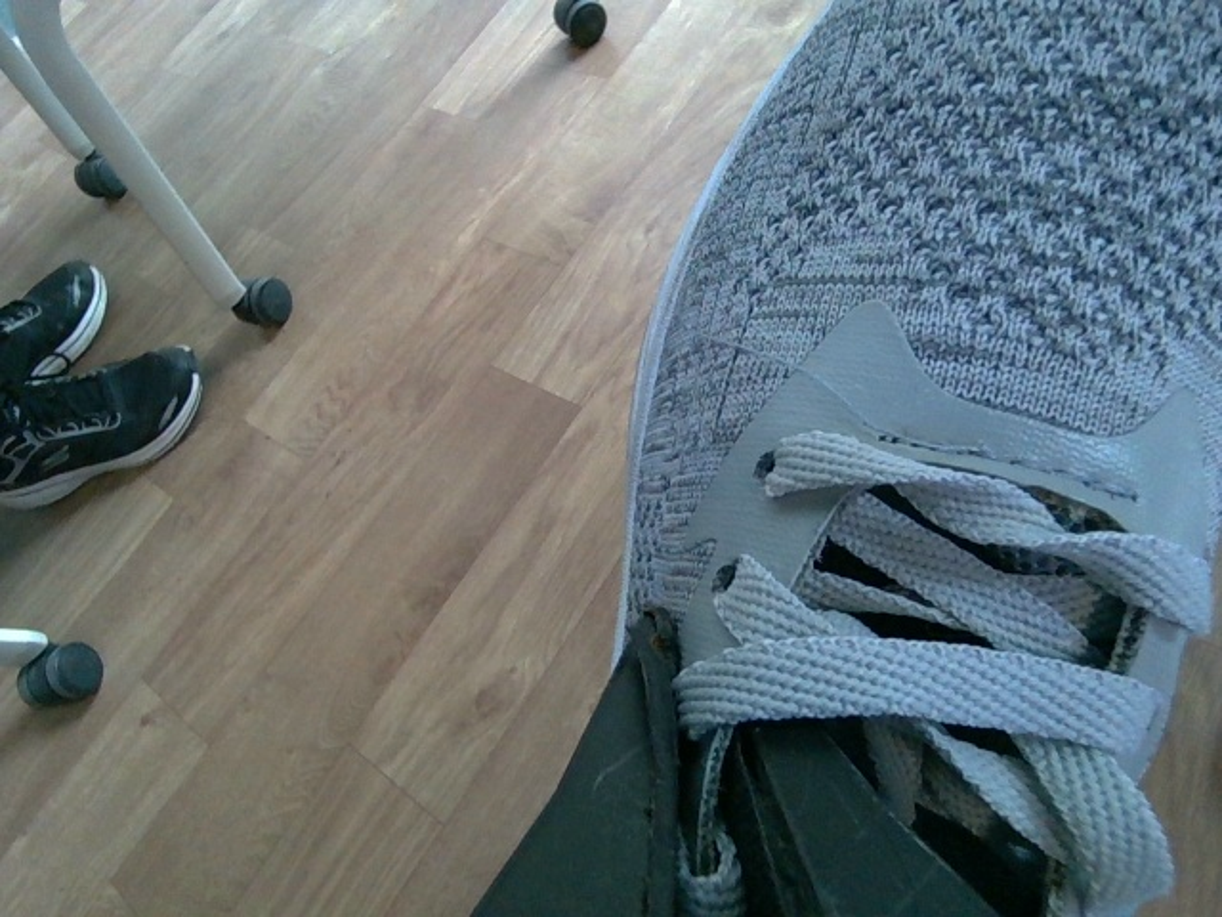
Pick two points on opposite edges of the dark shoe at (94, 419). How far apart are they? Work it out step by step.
Actual size ≈ 9.3 cm
Edge pixels: (84, 376), (107, 470)
Apparent size = √((107 - 84)² + (470 - 376)²) = 97 px
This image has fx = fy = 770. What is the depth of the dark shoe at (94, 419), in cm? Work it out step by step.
Depth = focal length · actual size / apparent size = 770 · 9.3 / 97 = 73.8 cm
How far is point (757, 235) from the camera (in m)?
0.11
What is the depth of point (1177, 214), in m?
0.10
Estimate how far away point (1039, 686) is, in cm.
7.0
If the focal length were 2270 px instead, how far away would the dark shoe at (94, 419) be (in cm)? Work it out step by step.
Depth = focal length · actual size / apparent size = 2270 · 9.3 / 97 = 217.6 cm
